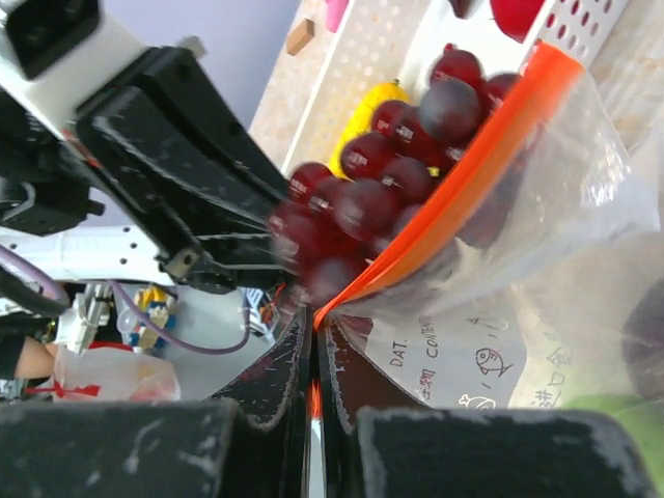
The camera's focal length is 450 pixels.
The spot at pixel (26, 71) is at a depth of 16.7 centimeters.
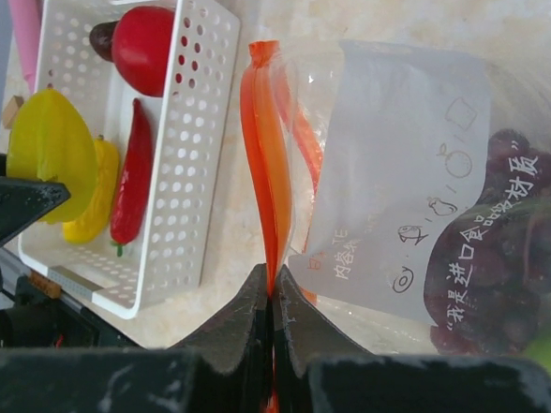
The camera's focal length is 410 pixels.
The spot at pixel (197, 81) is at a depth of 34.9 centimeters.
